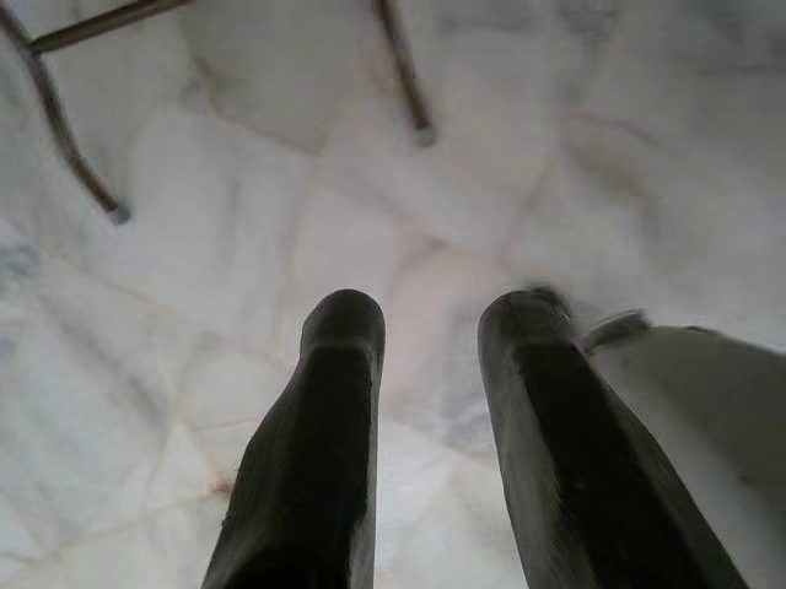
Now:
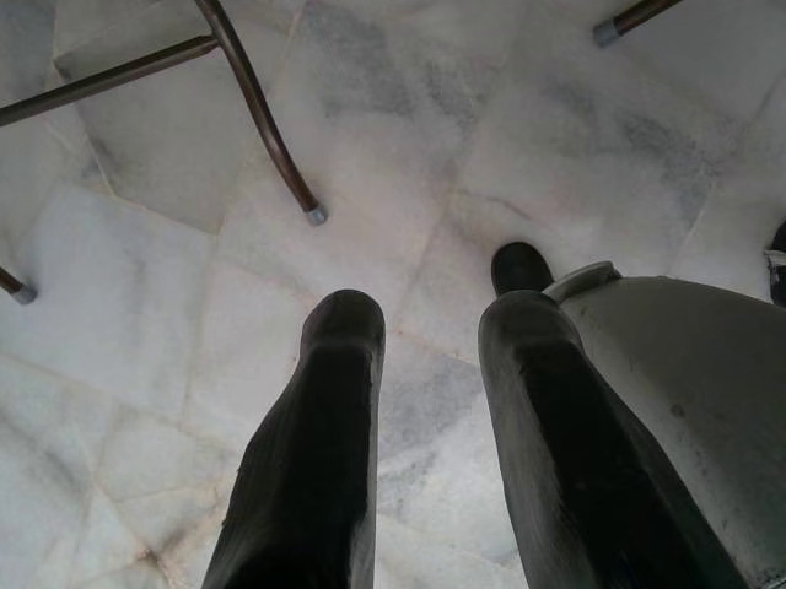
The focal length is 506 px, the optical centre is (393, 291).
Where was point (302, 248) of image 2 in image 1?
[407, 172]
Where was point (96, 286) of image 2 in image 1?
[189, 208]
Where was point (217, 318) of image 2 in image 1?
[312, 244]
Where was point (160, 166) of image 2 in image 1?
[263, 84]
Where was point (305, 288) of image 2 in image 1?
[405, 215]
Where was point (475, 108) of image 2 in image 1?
[604, 26]
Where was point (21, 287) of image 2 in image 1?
[116, 207]
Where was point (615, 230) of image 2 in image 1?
[755, 160]
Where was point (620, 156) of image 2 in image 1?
[768, 77]
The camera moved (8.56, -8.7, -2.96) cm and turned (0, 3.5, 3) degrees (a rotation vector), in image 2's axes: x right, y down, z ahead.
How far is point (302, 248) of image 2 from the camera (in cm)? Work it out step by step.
Match in image 1: (407, 172)
Lens distortion: small
With the camera's turn undone = (407, 172) rotated by (0, -3.5, -3) degrees = (370, 172)
Parallax in y = 172 - 248 = -76 px
Pixels from centre = 172 - 291 = -119 px
Depth = (focal length * move down - pixels from centre * move ahead) / parallax = (506 * (-8.7) - (-119) * (-2.96)) / (-76) = (-4402.2 - 352.24) / (-76) = -4754.44 / (-76) = 62.6 cm
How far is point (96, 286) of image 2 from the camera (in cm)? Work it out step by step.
Match in image 1: (189, 208)
Lens distortion: small
With the camera's turn undone = (189, 208) rotated by (0, -3.5, -3) degrees = (148, 218)
Parallax in y = 218 - 286 = -68 px
Pixels from centre = 218 - 291 = -73 px
Depth = (focal length * move down - pixels from centre * move ahead) / parallax = (506 * (-8.7) - (-73) * (-2.96)) / (-68) = (-4402.2 - 216.08) / (-68) = -4618.28 / (-68) = 67.9 cm
